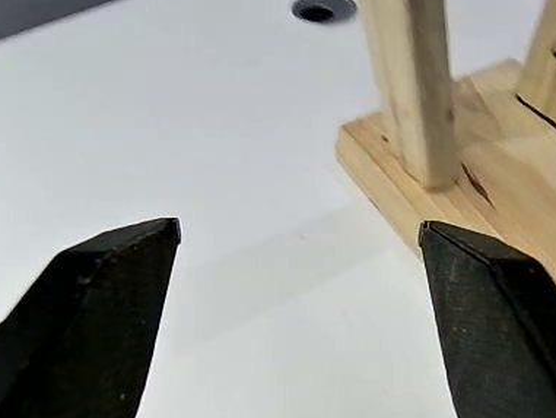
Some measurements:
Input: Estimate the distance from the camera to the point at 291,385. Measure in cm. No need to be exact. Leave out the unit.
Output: 19
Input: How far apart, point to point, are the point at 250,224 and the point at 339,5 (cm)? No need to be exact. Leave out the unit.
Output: 25
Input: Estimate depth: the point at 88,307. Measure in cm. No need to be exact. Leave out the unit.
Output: 7
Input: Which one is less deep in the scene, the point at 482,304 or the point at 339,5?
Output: point at 482,304
